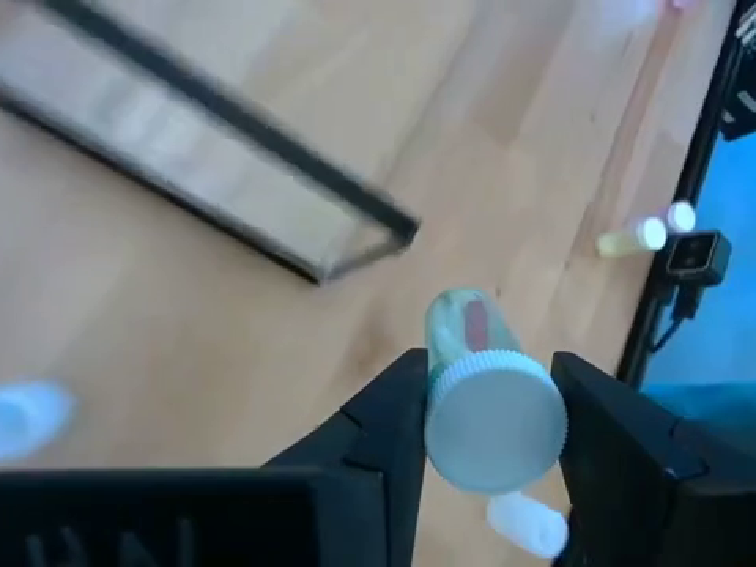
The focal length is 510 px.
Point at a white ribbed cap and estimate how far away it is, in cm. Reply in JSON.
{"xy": [495, 433], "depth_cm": 9.2}
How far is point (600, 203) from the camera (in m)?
0.479
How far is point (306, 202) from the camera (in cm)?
31.1
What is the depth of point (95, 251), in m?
0.296
